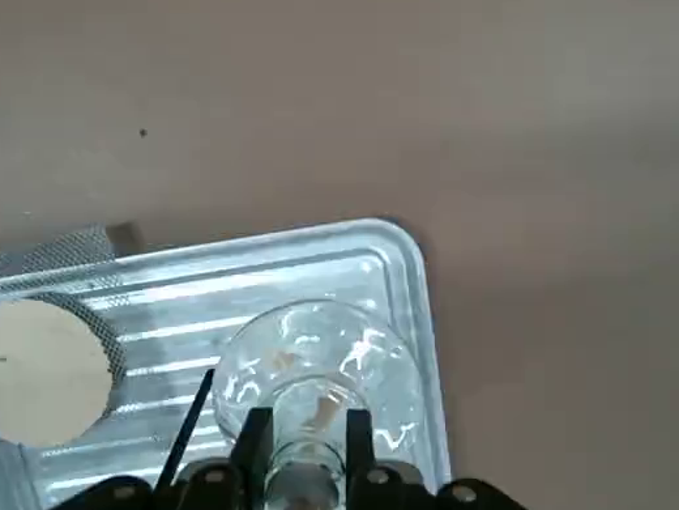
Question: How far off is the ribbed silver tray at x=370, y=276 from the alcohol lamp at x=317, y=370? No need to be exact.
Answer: The distance is about 4 inches.

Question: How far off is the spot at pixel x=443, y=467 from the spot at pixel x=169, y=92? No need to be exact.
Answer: The distance is about 9 inches.

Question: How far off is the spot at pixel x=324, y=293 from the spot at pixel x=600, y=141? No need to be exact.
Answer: The distance is about 6 inches.

